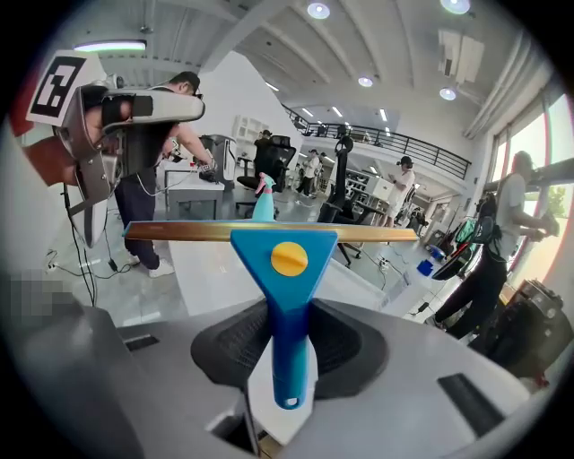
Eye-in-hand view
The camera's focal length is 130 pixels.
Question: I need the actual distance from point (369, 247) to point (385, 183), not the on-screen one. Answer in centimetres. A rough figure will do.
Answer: about 105 cm

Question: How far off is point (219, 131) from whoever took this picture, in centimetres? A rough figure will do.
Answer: about 281 cm

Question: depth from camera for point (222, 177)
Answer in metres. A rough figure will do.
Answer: about 2.49 m

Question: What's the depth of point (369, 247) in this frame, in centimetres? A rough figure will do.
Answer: about 208 cm

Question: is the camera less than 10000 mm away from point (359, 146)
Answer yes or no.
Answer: yes

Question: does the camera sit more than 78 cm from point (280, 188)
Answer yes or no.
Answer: yes

